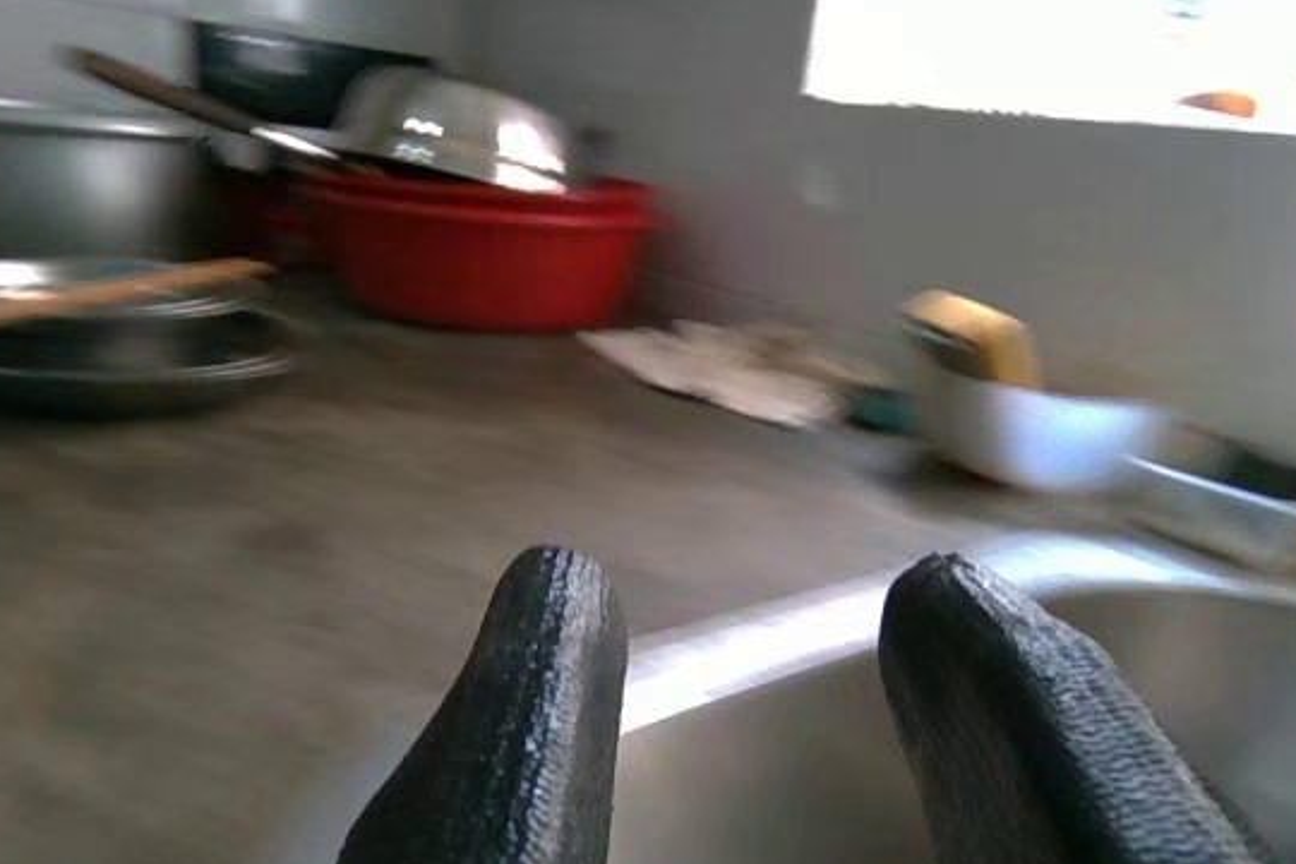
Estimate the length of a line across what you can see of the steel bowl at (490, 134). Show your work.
Actual size ≈ 18.2 cm
Endpoints: (346, 102), (571, 152)
Size in the image = sqrt((571 - 346)^2 + (152 - 102)^2) = 230 px
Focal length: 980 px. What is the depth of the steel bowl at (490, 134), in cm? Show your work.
Depth = focal length * actual size / size in the image = 980 * 18.2 / 230 = 77.5 cm
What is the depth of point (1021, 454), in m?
0.473
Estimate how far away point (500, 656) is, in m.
0.079
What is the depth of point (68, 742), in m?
0.227
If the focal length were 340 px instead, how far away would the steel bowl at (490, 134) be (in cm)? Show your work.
Depth = focal length * actual size / size in the image = 340 * 18.2 / 230 = 26.9 cm
